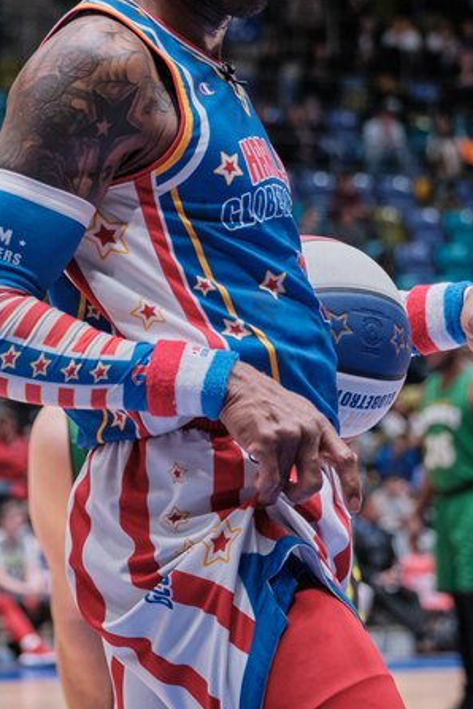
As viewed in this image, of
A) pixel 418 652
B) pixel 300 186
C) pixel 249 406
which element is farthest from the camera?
pixel 300 186

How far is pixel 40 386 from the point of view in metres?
2.47

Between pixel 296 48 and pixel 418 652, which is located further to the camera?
pixel 296 48

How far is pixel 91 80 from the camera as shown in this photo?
253cm

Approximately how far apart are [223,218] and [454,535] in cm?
695

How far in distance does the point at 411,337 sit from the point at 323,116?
18978 mm

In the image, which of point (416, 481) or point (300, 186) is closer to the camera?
point (416, 481)

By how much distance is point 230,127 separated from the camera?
8.62ft

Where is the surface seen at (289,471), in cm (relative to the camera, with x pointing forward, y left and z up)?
(234, -6, -13)

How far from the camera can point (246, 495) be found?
2512 millimetres

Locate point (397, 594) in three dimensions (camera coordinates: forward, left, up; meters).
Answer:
(15.07, -1.17, -1.74)

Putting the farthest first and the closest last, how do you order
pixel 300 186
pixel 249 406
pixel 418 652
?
pixel 300 186 > pixel 418 652 > pixel 249 406

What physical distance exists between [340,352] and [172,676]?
0.69 m

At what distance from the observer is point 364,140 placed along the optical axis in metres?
21.9

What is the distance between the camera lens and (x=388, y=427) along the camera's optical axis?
56.4 ft

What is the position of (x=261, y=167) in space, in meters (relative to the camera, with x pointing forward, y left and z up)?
(2.64, -0.03, 0.24)

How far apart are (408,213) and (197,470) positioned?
1805cm

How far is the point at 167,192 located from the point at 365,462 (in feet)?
46.7

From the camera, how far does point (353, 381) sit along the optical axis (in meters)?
3.08

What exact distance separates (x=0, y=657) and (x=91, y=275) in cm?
1217

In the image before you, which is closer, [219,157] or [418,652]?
[219,157]

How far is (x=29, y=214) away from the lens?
250 centimetres

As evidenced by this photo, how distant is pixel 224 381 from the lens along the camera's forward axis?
2385 millimetres
